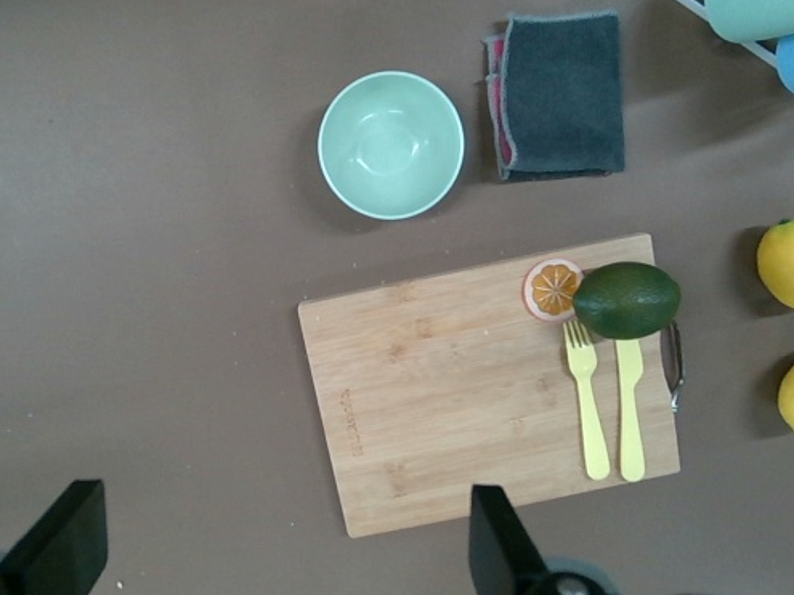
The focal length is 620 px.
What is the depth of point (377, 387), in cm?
58.1
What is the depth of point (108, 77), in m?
0.556
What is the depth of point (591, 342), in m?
0.571
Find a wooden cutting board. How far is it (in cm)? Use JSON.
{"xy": [446, 390], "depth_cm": 58.1}
